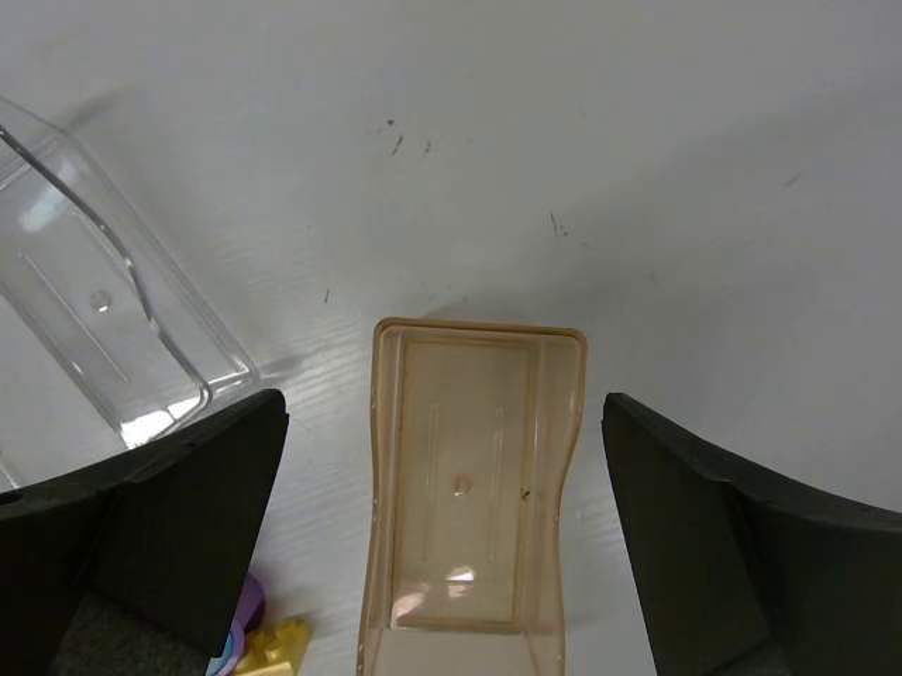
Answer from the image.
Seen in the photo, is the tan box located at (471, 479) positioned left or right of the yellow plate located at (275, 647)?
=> right
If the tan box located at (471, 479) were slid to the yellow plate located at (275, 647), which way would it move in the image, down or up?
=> down
